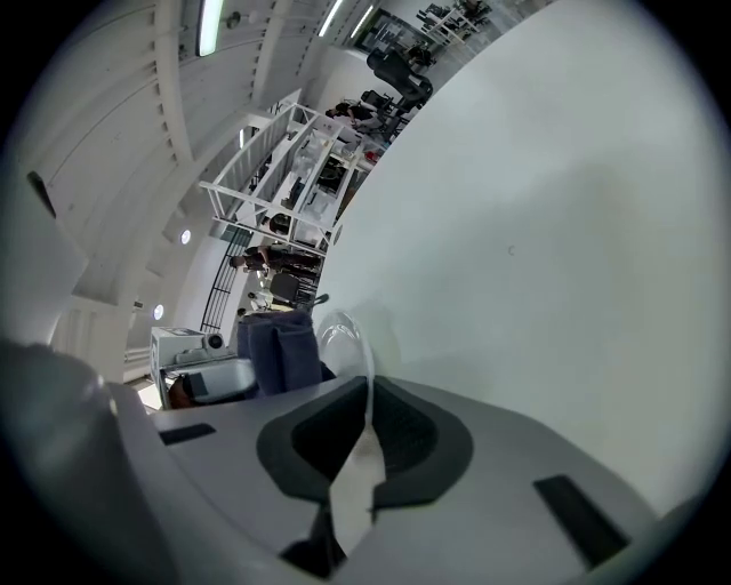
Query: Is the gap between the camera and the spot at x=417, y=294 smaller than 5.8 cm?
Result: no
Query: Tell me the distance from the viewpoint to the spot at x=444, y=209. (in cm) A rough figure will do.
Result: around 13 cm
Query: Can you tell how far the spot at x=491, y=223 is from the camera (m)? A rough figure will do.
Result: around 0.09 m
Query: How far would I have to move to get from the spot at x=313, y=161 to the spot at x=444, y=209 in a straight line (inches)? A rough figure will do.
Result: around 100 in
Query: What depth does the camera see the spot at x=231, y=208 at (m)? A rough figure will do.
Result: around 1.74 m
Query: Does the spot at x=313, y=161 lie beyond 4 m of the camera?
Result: no
